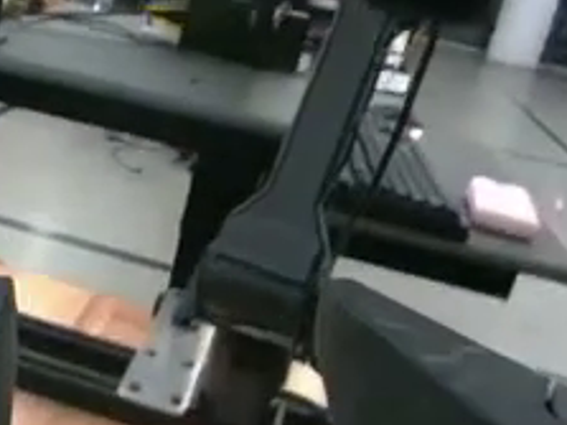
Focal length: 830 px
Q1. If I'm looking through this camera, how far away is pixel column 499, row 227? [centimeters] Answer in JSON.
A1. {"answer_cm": 92.4}

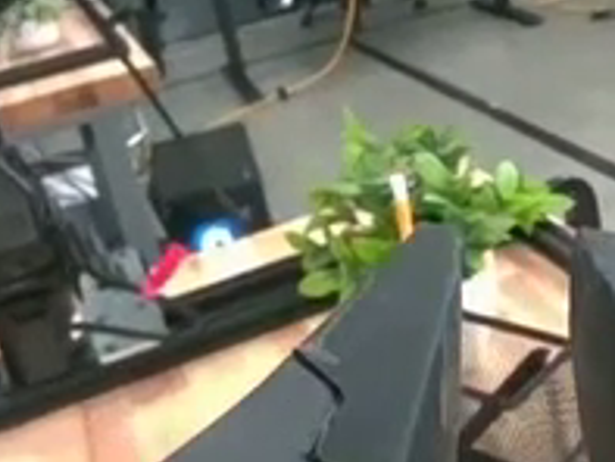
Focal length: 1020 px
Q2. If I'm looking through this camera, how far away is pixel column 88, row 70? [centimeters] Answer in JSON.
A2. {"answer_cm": 170.5}

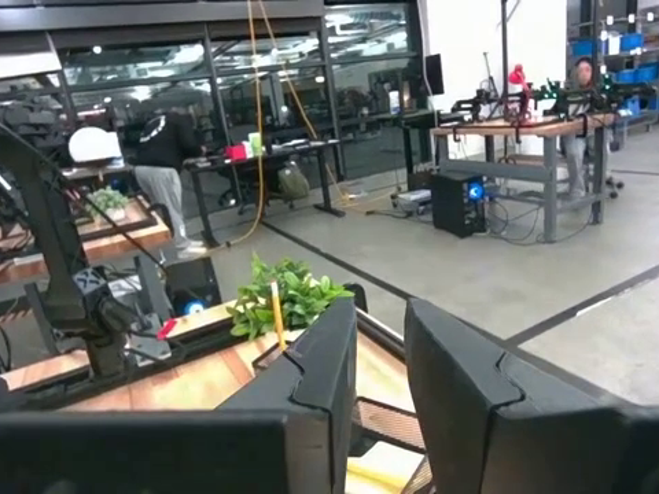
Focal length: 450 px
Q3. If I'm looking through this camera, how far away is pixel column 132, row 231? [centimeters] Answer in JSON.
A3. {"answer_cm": 162.2}

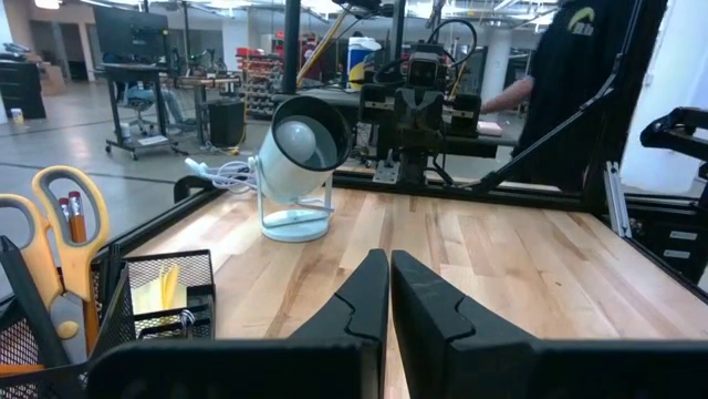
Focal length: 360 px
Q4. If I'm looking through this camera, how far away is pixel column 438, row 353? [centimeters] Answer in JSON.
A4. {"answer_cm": 6.3}

